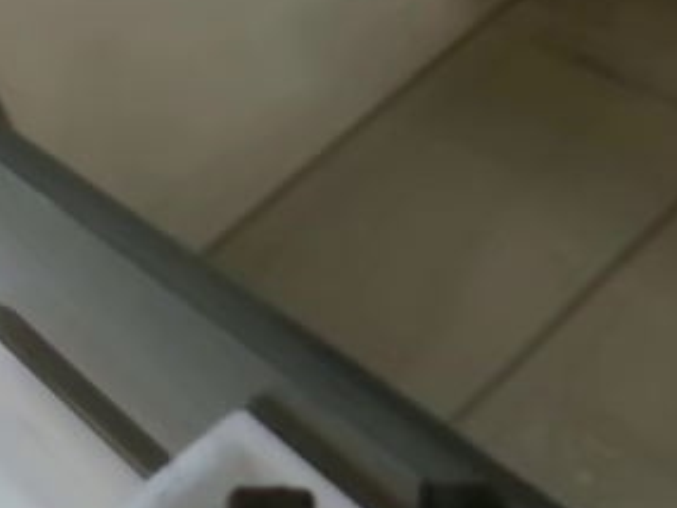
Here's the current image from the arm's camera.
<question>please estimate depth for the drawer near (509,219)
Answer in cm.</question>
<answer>about 27.7 centimetres</answer>
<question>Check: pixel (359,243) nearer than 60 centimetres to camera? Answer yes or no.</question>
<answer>yes</answer>
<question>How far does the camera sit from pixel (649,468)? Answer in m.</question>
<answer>about 0.238 metres</answer>
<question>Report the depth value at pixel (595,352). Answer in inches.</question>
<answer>about 10.0 inches</answer>
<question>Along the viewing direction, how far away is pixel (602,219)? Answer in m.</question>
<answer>about 0.271 metres</answer>
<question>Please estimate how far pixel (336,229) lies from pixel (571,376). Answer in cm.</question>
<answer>about 5.9 centimetres</answer>
